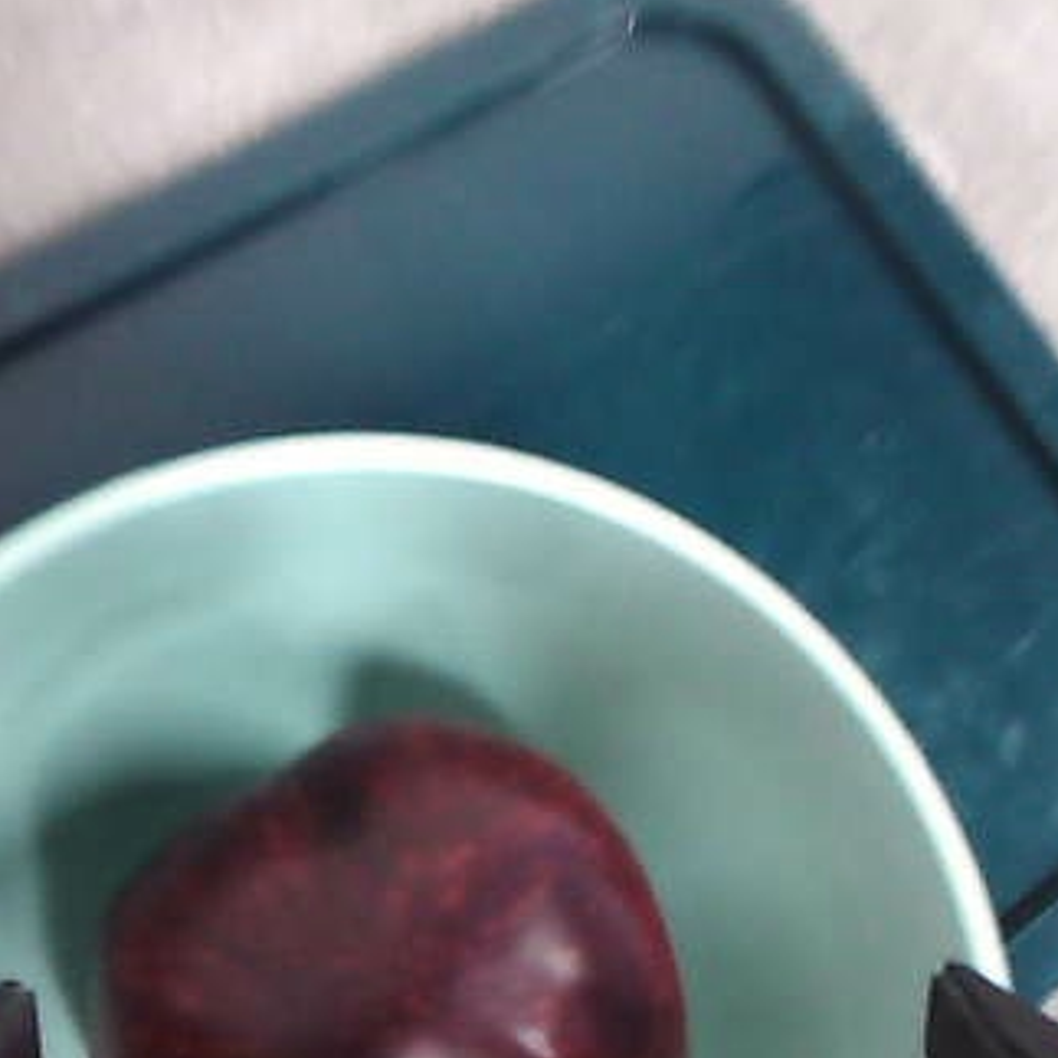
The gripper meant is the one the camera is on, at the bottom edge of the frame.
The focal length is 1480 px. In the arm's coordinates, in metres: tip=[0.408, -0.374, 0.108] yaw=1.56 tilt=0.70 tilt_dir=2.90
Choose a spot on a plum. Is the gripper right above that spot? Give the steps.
Plum: at (391, 1030)
Going straight down, the gripper lands at: (470, 1028)
Offset right in the picture ~ -0.007 m
Offset up in the picture ~ 0.000 m
Picture right, in the arm's axes = (cos(yaw), sin(yaw)) = (cos(1.56), sin(1.56)) = (0.011, 1.000)
Picture up, in the arm's axes = (-sin(yaw), cos(yaw)) = (-1.000, 0.011)
Move = offset right * picture right + offset up * picture up = -0.007 * (0.011, 1.000) + 0.000 * (-1.000, 0.011) = (0.000, -0.007) m
Goal = tip + move = (0.408, -0.374) + (0.000, -0.007) = (0.408, -0.381) m
Distance to move = sqrt(0.000**2 + (-0.007)**2) = 0.007 m
Lined up (within 0.02 m)? 0.007 < 0.02, so yes
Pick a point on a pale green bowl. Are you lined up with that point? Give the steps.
Pale green bowl: at (794, 820)
Going straight down, the gripper lands at: (470, 1028)
Offset right in the picture ~ 0.039 m
Offset up in the picture ~ 0.023 m
Picture right, in the arm's axes = (cos(yaw), sin(yaw)) = (cos(1.56), sin(1.56)) = (0.011, 1.000)
Picture up, in the arm's axes = (-sin(yaw), cos(yaw)) = (-1.000, 0.011)
Move = offset right * picture right + offset up * picture up = 0.039 * (0.011, 1.000) + 0.023 * (-1.000, 0.011) = (-0.023, 0.039) m
Goal = tip + move = (0.408, -0.374) + (-0.023, 0.039) = (0.385, -0.335) m
Distance to move = sqrt((-0.023)**2 + 0.039**2) = 0.045 m
Lined up (within 0.02 m)? 0.045 >= 0.02, so no
